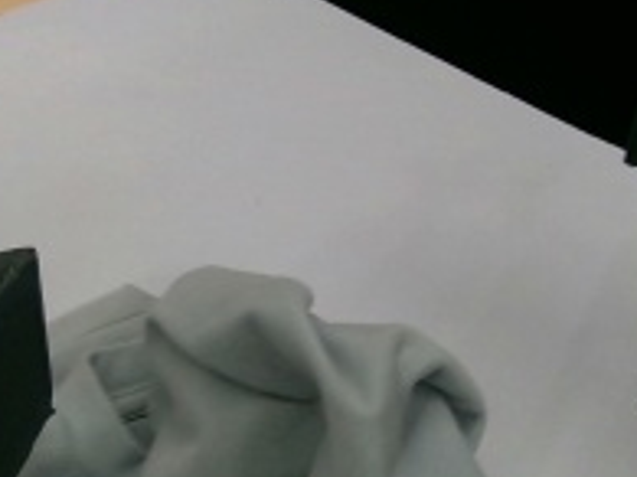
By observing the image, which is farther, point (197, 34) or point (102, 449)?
point (197, 34)

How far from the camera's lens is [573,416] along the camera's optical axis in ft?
1.023

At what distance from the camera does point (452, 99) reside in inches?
18.59

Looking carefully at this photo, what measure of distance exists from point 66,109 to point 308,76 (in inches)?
6.06

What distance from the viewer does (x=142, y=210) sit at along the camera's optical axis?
343 mm

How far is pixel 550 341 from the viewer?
0.339m

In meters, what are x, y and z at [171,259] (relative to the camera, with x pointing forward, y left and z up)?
(0.325, 0.068, -0.010)

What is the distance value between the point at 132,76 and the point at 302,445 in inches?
11.79

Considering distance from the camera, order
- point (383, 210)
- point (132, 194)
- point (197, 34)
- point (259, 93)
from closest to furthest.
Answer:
1. point (132, 194)
2. point (383, 210)
3. point (259, 93)
4. point (197, 34)

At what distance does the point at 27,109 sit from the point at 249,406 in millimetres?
268

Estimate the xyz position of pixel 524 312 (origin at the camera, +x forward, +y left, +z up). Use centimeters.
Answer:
(34.9, -9.9, -3.6)

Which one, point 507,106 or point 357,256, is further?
point 507,106

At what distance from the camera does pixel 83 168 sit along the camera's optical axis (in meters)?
0.354

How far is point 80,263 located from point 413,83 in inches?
10.28

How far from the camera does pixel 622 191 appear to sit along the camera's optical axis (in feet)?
1.437

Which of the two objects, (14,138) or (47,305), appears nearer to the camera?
(47,305)

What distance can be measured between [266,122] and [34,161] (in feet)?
0.432

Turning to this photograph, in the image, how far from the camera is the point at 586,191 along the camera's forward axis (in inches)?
16.96

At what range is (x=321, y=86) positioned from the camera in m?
0.451

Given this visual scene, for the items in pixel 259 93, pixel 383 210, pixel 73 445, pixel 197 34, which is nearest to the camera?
pixel 73 445

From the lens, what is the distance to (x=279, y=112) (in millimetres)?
421

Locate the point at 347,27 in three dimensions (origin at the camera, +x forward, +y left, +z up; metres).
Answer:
(0.511, -0.020, 0.151)

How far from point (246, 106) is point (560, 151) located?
0.199m
